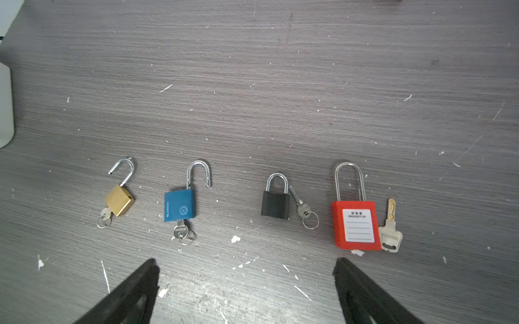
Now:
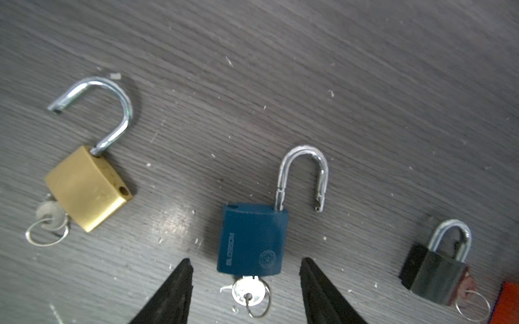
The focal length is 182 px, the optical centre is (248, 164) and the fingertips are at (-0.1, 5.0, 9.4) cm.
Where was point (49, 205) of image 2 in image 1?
[105, 209]
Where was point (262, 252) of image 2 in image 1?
[180, 207]
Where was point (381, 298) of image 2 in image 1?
[256, 229]
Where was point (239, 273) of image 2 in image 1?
[172, 220]
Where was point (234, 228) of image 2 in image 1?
[168, 199]
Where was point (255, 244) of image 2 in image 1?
[177, 204]
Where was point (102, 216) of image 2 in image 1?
[122, 208]
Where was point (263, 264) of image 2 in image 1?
[182, 213]
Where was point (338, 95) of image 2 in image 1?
[209, 139]
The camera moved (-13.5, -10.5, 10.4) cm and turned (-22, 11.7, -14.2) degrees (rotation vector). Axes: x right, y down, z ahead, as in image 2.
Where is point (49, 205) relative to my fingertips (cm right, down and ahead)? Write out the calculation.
Match in image 1: (105, 209)
Lens distortion: small
Corrected for the turn = (105, 209) rotated by (22, -11.7, 14.2) degrees = (29, 90)
Disparity in y = 90 - 205 = -115 px
Pixels from centre = 90 - 164 = -74 px
Depth = (focal length * move down - pixels from centre * move ahead) / disparity = (182 * (-10.5) - (-74) * 10.4) / (-115) = (-1911 - (-769.6)) / (-115) = -1141.4 / (-115) = 9.9 cm
Right of the camera = (x - centre x) * depth / focal length = (49 - 248) * 9.9 / 182 = -10.8 cm
Down from the camera = (y - centre y) * depth / focal length = (205 - 164) * 9.9 / 182 = 2.2 cm
Offset = (right, down, depth) - fingertips = (-10.8, 2.2, 9.9) - (-0.1, 5.0, 9.4) = (-10.7, -2.8, 0.5) cm
Between the fingers? no
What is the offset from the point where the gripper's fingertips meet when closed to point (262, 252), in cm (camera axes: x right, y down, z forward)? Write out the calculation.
Match in image 1: (180, 207)
Lens distortion: small
Corrected for the turn = (180, 207) rotated by (22, -11.7, 14.2) degrees = (133, 112)
Disparity in y = 112 - 252 = -140 px
Pixels from centre = 112 - 164 = -52 px
Depth = (focal length * move down - pixels from centre * move ahead) / disparity = (182 * (-10.5) - (-52) * 10.4) / (-140) = (-1911 - (-540.8)) / (-140) = -1370.2 / (-140) = 9.8 cm
Right of the camera: about 0.8 cm
Down from the camera: about 4.5 cm
Offset = (right, down, depth) - fingertips = (0.8, 4.5, 9.8) - (-0.1, 5.0, 9.4) = (0.9, -0.5, 0.4) cm
Between the fingers? maybe
